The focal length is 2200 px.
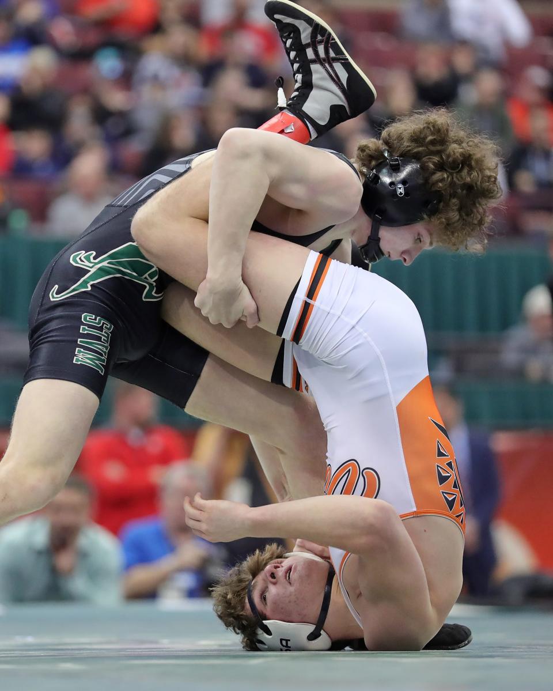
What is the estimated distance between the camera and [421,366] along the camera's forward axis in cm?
554

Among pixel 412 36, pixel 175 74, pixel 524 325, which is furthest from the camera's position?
pixel 412 36

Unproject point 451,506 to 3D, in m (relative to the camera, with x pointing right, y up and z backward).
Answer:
(0.43, -0.40, -5.44)

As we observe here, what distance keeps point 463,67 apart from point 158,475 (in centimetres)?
874

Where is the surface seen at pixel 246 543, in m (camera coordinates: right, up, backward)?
(-0.14, -0.97, -10.73)

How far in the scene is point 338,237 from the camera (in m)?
5.96

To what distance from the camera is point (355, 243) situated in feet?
20.1

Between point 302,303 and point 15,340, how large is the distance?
7019mm

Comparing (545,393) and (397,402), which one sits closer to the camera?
(397,402)

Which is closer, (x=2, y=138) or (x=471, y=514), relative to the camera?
(x=471, y=514)

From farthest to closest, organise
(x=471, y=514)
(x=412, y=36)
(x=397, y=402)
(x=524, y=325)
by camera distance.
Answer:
(x=412, y=36)
(x=524, y=325)
(x=471, y=514)
(x=397, y=402)

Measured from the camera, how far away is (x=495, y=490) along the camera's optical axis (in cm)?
1205

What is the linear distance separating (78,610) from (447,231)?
4.34 meters

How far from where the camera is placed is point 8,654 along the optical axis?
543 centimetres

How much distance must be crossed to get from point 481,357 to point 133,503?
112 inches

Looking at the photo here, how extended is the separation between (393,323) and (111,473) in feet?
21.5

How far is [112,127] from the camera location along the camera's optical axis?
55.2 ft

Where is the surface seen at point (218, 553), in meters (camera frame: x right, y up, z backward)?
(-0.29, -1.03, -10.86)

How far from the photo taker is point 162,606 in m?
10.3

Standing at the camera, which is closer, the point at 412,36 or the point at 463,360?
the point at 463,360

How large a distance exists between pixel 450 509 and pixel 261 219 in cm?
92

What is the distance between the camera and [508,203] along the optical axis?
687 inches

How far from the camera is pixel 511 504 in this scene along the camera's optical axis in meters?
12.8
